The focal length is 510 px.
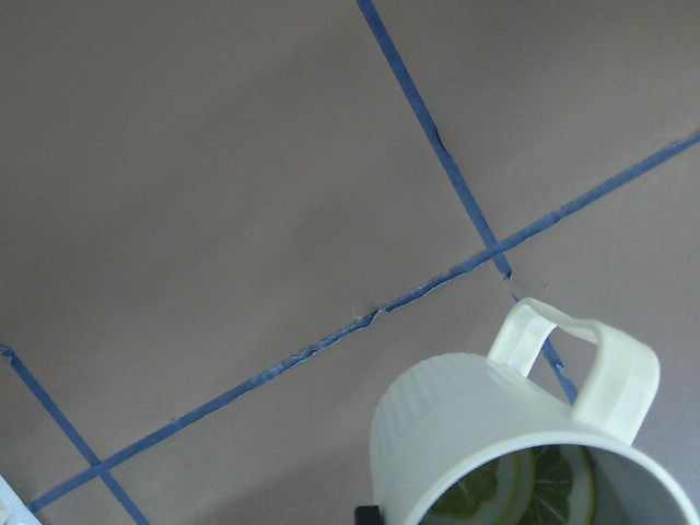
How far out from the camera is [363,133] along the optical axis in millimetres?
395

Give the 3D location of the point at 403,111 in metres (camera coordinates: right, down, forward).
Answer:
(0.040, -0.119, 0.392)

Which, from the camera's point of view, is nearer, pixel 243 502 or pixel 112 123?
pixel 112 123

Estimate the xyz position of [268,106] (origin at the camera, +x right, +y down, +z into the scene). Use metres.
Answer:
(-0.063, -0.121, 0.389)

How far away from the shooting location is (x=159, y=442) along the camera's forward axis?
0.446m

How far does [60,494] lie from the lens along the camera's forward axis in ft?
1.488

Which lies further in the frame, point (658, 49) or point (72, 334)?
point (72, 334)

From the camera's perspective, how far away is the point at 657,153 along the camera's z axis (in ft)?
1.322

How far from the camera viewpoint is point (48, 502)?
1.493 feet

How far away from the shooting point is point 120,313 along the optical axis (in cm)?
42.0

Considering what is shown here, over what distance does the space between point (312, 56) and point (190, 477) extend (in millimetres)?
371

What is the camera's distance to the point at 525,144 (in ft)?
1.310

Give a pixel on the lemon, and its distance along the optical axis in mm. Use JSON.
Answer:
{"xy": [524, 496], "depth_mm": 152}

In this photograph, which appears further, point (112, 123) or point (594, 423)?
point (112, 123)

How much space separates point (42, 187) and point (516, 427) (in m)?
0.400

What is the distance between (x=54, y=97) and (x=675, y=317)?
53.2 centimetres

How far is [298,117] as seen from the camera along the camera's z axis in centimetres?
39.1

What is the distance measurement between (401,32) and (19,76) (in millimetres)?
289
